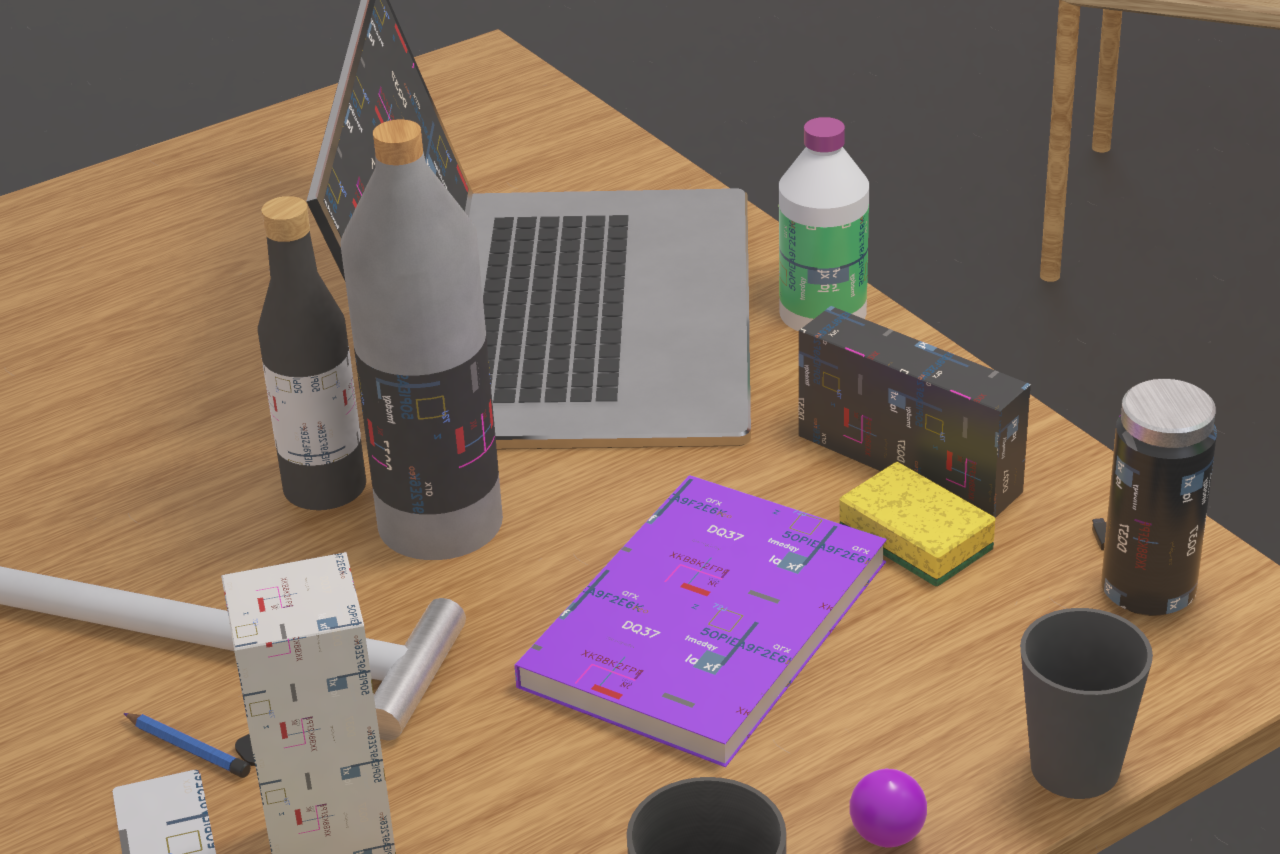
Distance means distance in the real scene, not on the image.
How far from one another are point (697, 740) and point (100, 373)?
62.9 centimetres

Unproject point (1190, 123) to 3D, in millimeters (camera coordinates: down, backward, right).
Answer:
(-473, -3765, 858)

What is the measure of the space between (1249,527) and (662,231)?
1255 millimetres

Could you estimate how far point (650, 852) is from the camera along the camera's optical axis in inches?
54.35

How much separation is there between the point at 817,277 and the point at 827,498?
21.1 centimetres

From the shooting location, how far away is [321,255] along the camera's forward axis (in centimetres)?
198.7

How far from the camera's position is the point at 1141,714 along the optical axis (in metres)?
1.511

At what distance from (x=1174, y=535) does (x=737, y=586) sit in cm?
28.4

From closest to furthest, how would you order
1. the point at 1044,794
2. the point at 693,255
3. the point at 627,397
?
1. the point at 1044,794
2. the point at 627,397
3. the point at 693,255

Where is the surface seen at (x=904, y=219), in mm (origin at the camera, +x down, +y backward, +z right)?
(-306, -3567, 390)

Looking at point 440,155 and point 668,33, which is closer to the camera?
point 440,155

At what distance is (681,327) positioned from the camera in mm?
1860

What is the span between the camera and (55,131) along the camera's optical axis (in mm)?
3885

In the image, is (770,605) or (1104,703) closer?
(1104,703)

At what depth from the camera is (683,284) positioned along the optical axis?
1.909 m

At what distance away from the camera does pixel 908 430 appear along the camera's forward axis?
1.683m

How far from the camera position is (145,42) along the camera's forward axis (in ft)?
13.541
